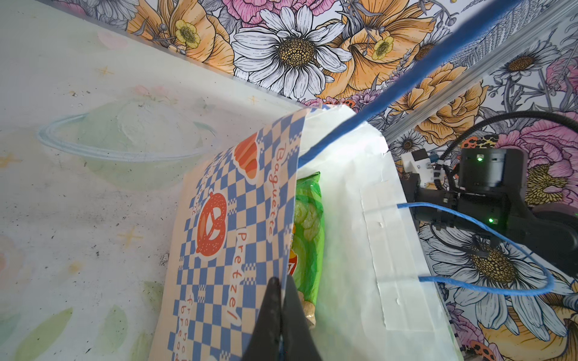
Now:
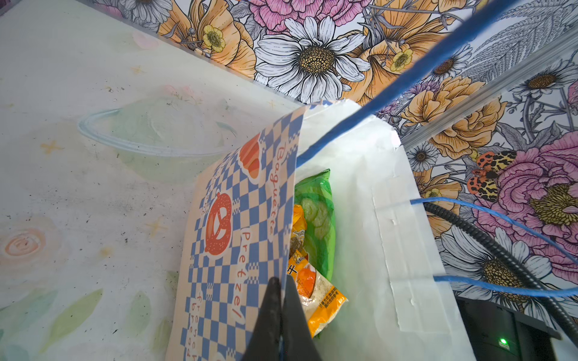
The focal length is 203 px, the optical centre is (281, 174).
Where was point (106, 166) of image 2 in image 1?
[72, 176]
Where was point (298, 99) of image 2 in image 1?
[281, 93]
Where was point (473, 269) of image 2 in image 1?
[460, 253]
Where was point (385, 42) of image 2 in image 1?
[365, 31]
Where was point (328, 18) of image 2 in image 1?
[305, 7]
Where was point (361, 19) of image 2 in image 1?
[339, 7]
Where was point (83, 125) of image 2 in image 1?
[44, 134]
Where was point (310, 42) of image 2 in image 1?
[288, 34]
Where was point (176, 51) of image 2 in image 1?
[147, 49]
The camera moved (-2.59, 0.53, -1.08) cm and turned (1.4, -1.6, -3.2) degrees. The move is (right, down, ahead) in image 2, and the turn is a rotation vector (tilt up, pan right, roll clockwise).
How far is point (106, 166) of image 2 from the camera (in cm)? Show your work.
In image 1: (72, 176)
Lens distortion: small
Corrected for the turn = (72, 176) rotated by (-1.4, 1.6, 3.2) degrees = (83, 170)
Shift in x = 83 − 106 = -23 px
Pixels from centre = 83 − 281 = -198 px
Depth = (focal length × move right − pixels from centre × move ahead) ÷ shift = (203 × (-2.59) − (-198) × (-1.08)) ÷ (-23) = (-525.77 − 213.84) ÷ (-23) = -739.61 ÷ (-23) = 32.2 cm
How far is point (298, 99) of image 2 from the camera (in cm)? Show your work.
In image 1: (281, 93)
Lens distortion: small, but non-square pixels can throw off triangulation
Depth by eye ≈ 70.9 cm
